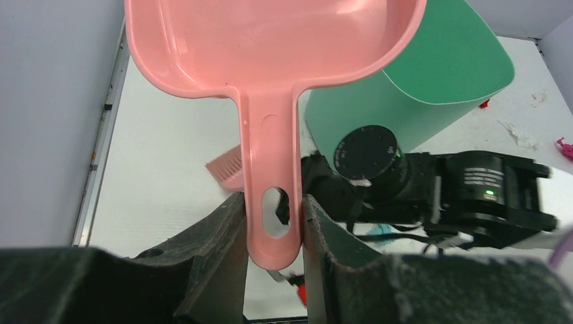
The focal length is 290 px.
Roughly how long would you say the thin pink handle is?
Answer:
8 cm
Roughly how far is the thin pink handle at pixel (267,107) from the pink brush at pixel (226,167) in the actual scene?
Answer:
39 cm
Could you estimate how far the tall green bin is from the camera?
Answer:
46 cm
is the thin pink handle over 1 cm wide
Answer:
Yes
